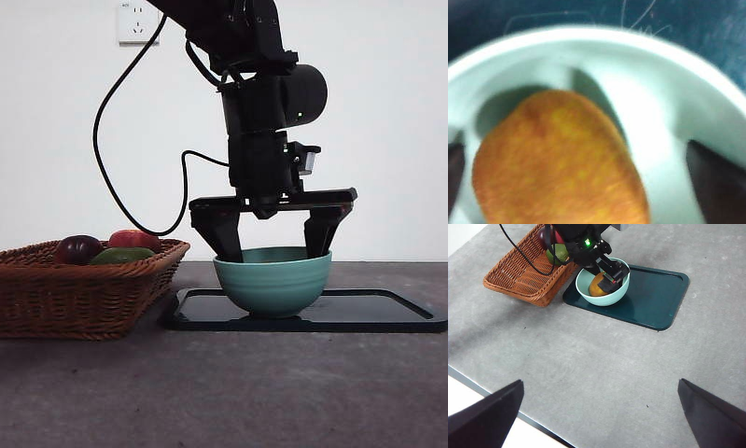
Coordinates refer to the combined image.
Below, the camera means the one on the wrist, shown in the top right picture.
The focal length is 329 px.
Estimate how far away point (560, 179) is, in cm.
10.6
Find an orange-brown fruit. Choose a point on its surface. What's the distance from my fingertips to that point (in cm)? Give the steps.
Where the fingertips would meet: at (579, 151), depth ≈ 12.3 cm
Orange-brown fruit: at (557, 169), depth ≈ 10.6 cm
Forward = object depth − fingertip depth = 10.6 − 12.3 = -1.7 cm
Right of the fingertips ≈ -0.7 cm
Down from the fingertips ≈ 0.2 cm
Straight-line distance = √(forward² + right² + down²) = √((-1.7)² + (-0.7)² + 0.2²) = 1.8 cm
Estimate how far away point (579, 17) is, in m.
0.151
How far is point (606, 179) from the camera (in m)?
0.108
